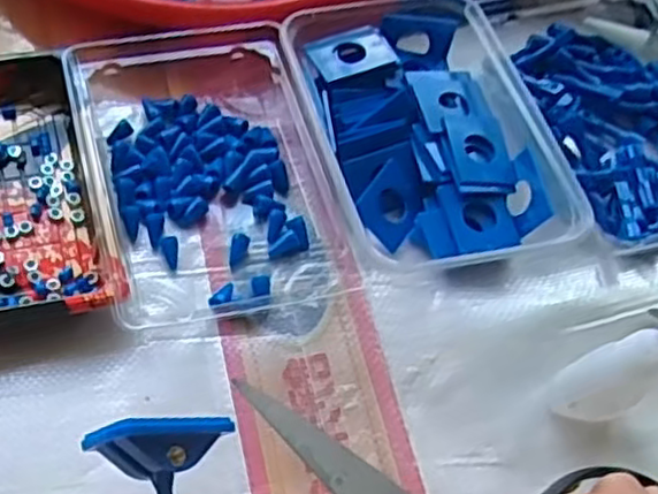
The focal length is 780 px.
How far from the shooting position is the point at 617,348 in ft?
1.12

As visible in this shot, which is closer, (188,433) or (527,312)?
(188,433)

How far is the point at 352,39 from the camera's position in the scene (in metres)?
0.45

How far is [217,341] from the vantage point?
1.208ft

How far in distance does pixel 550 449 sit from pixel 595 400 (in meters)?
0.03

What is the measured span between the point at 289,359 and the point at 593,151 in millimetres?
211

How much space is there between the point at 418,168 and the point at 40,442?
23.3 cm

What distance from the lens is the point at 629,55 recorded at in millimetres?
498

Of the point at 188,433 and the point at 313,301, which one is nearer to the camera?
the point at 188,433

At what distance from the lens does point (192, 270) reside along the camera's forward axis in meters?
0.39

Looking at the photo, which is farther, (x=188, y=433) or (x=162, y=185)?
(x=162, y=185)

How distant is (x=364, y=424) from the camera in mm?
354

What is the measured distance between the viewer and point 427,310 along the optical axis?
0.40 meters

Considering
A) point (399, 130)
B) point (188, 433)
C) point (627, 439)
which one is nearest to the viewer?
point (188, 433)

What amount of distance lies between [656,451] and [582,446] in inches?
1.44

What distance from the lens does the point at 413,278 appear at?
0.41 m

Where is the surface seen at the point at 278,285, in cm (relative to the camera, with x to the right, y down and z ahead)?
(-2.6, 1.9, 39.0)

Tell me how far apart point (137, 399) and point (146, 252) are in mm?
81

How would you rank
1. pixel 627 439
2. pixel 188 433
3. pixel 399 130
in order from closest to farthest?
1. pixel 188 433
2. pixel 627 439
3. pixel 399 130

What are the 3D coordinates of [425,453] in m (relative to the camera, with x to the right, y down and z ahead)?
(0.041, 0.092, 0.355)

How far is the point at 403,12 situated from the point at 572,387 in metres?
0.23

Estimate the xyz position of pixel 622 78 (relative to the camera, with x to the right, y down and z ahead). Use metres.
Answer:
(0.157, -0.090, 0.484)

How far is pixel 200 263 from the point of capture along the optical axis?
0.39 metres
